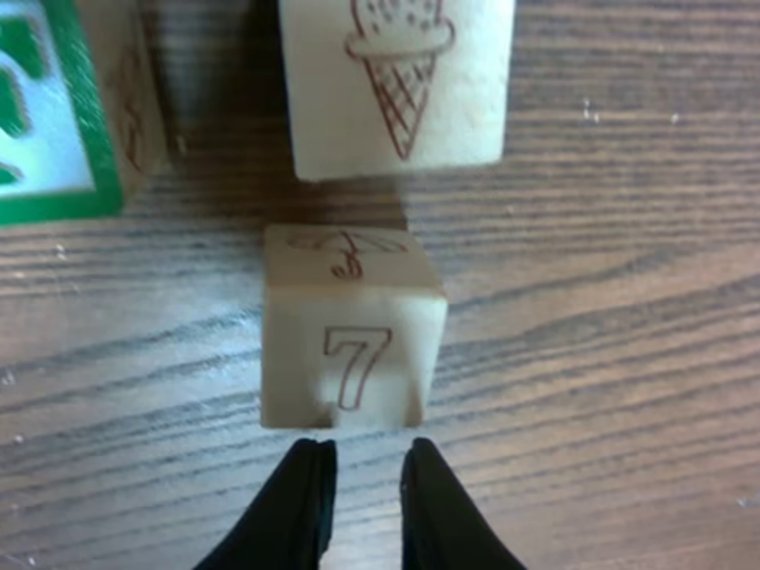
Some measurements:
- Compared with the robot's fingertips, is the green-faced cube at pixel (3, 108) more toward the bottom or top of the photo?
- The green-faced cube at pixel (3, 108) is nearer the top of the photo than the robot's fingertips.
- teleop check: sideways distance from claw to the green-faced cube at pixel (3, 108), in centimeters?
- With respect to the gripper tips, the lateral displacement of the green-faced cube at pixel (3, 108) is 4.2 cm to the left.
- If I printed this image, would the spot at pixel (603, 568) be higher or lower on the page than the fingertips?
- The spot at pixel (603, 568) is lower in the image.
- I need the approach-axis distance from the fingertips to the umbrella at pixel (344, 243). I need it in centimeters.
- In the pointing direction, the distance still to close between the jaws and the umbrella at pixel (344, 243) is 2.2 cm.
